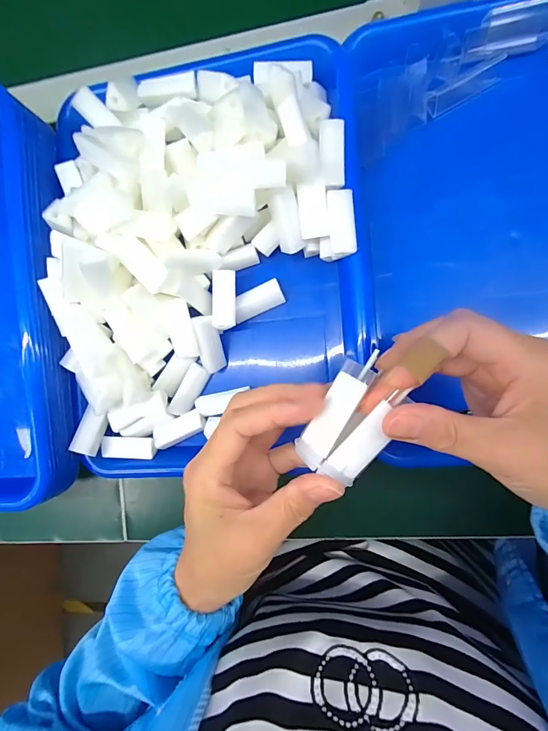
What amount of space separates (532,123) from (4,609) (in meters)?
1.445

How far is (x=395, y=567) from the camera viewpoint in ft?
0.996

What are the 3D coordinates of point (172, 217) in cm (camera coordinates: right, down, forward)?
(-7.5, -10.9, 26.5)

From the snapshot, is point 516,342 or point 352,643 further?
point 352,643

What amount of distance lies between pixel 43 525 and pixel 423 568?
0.360m

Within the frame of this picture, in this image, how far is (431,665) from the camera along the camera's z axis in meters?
0.187

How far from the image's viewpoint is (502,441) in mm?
172

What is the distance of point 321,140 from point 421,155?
79 mm

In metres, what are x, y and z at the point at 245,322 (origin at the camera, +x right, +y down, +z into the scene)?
(-0.024, -0.036, 0.307)

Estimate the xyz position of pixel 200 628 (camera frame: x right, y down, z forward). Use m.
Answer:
(-0.045, 0.160, 0.218)

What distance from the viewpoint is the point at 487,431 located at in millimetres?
172

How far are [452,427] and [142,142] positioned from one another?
0.860 feet

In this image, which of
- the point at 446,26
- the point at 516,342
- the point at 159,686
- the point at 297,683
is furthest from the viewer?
the point at 446,26

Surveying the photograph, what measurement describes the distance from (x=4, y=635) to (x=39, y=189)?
1239 mm

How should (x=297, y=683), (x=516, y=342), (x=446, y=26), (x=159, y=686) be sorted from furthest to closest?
(x=446, y=26), (x=159, y=686), (x=297, y=683), (x=516, y=342)

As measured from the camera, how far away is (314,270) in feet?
0.975

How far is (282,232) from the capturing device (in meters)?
0.268

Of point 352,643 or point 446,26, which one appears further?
point 446,26

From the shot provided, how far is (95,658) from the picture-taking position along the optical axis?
247 mm

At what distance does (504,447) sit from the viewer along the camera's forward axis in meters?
0.173

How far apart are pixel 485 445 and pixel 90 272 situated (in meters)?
0.260

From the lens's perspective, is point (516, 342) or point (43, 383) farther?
point (43, 383)

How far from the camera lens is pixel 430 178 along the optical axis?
0.276m
